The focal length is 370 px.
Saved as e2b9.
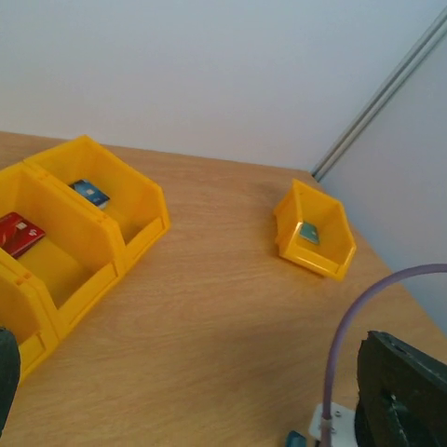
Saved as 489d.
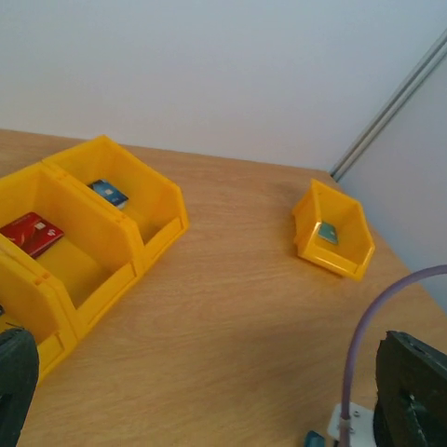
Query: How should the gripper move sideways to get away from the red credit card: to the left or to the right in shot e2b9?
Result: Right.
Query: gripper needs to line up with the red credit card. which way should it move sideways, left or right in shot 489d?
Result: Left.
